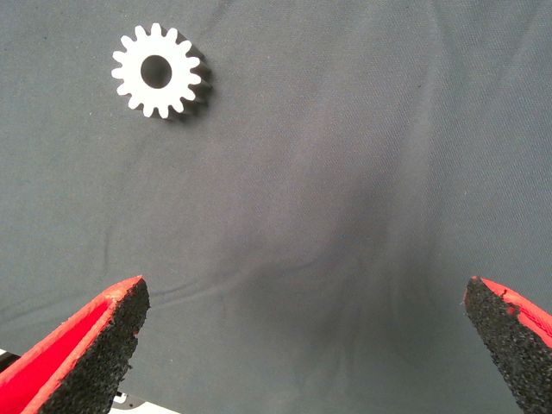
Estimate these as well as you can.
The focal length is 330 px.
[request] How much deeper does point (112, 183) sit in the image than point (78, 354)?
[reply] About 0.121m further away.
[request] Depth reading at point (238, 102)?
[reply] Close to 0.178m.
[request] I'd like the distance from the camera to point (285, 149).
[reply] About 0.184m.
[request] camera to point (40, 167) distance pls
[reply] Roughly 0.186m.
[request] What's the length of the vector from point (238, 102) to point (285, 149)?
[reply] That's roughly 0.036m.
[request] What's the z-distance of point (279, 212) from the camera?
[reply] The depth is 0.192m.
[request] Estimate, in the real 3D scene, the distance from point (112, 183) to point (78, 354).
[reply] ~0.140m
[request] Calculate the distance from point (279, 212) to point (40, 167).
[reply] Just about 0.138m.
